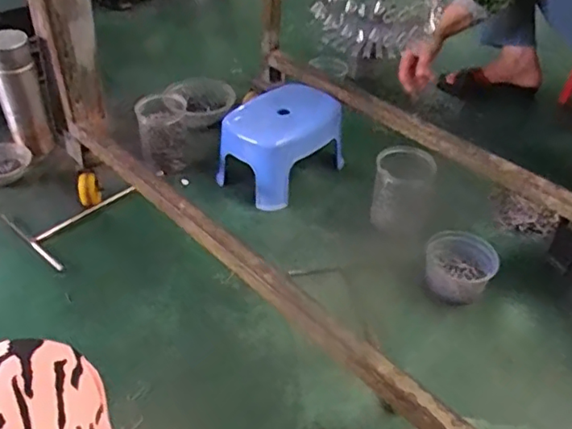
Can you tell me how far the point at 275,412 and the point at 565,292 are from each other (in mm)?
514

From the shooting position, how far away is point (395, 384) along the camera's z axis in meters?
0.639

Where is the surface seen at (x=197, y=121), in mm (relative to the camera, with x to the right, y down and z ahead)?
(-205, -216, 1334)

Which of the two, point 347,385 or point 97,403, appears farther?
point 347,385

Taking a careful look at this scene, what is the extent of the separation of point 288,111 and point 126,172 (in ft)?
1.203

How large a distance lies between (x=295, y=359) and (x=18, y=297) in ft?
1.475

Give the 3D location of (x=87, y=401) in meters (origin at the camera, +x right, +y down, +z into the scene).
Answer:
(-0.154, 0.146, 0.446)

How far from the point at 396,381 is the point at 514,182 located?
0.482 m

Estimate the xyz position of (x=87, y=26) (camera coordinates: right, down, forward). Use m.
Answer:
(-0.407, -0.386, 1.177)

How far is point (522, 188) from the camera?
3.142ft

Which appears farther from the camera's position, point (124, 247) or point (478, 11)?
point (478, 11)

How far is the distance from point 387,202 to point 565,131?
815mm

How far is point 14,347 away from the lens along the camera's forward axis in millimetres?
437

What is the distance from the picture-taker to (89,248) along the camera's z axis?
1.028 metres

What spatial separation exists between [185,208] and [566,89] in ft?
3.649

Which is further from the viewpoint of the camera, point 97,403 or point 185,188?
point 185,188

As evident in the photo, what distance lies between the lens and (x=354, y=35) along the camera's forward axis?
0.985 meters

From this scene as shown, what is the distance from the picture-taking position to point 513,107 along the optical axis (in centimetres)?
149.6

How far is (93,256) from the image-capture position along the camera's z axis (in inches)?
40.12

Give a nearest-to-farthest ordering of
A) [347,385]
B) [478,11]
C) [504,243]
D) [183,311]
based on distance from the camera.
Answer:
1. [347,385]
2. [183,311]
3. [504,243]
4. [478,11]

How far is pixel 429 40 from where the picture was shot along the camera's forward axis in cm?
130.3

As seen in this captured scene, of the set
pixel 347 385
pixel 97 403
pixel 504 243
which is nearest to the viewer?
pixel 97 403

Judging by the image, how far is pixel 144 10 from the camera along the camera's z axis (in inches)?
80.77
